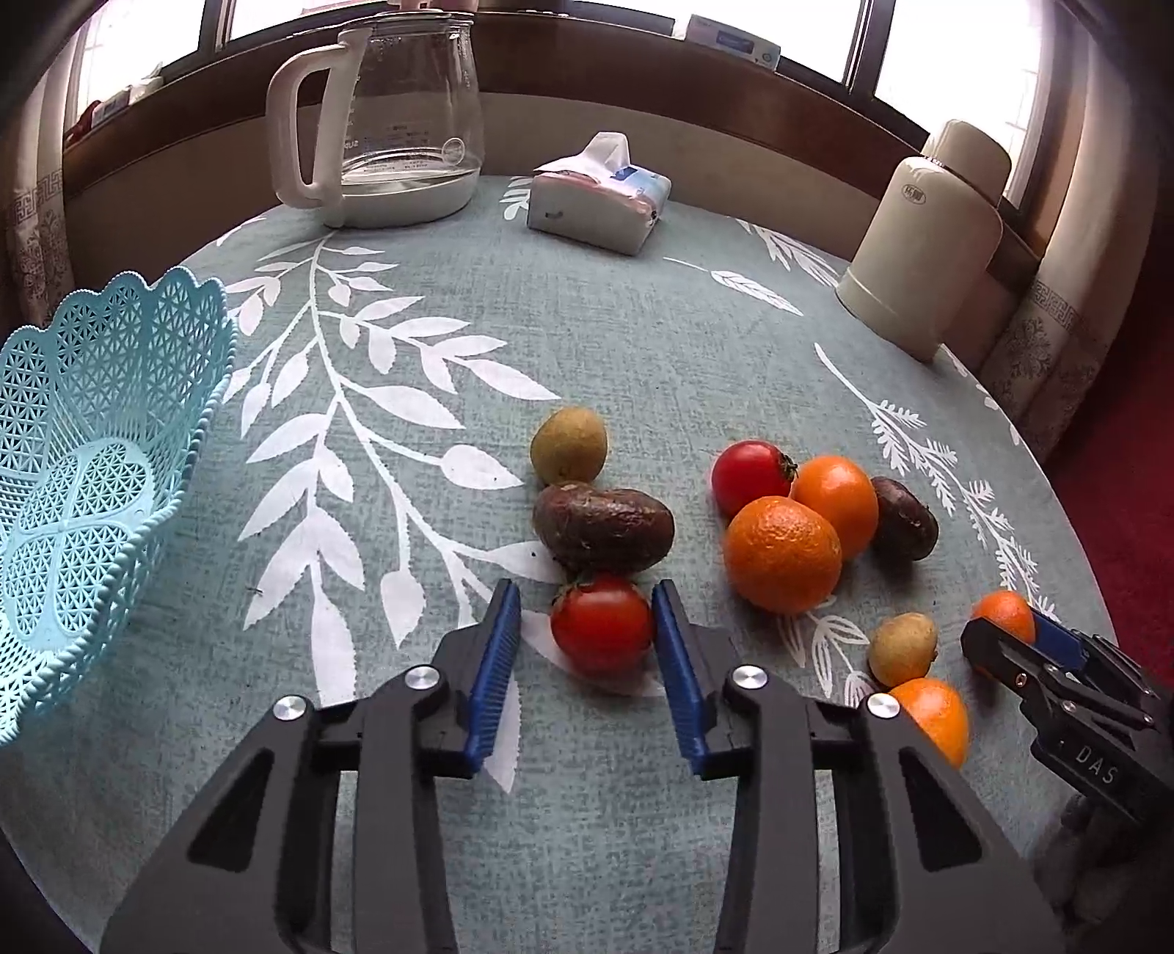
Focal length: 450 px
Q1. how big is the brown fruit near column 604, row 528 lengthwise
A1. 3.9cm.

Q2. Width of the brown fruit near column 604, row 528 please.
A2. Somewhere near 2.1cm.

Q3. Estimate the real-world distance between the tomato near column 601, row 633 and the brown fruit near column 604, row 528.
A3. About 2.7cm apart.

Q4. Work out how far the tomato near column 601, row 633 is from the camera's viewpoint.
A4. Around 10.9cm.

